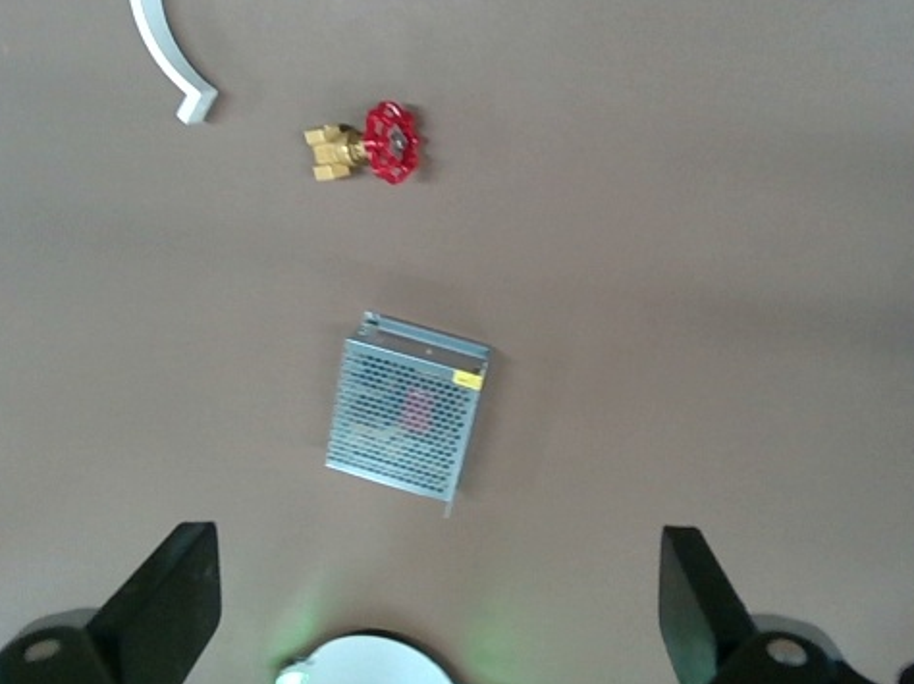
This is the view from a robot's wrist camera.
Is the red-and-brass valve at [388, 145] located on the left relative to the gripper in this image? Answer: yes
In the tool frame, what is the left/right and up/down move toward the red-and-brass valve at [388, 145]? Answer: left by 5.1 centimetres, up by 12.1 centimetres
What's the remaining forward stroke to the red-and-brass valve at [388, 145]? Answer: 31.1 centimetres
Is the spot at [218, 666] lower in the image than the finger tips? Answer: yes
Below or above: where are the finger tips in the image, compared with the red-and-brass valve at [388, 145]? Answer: below
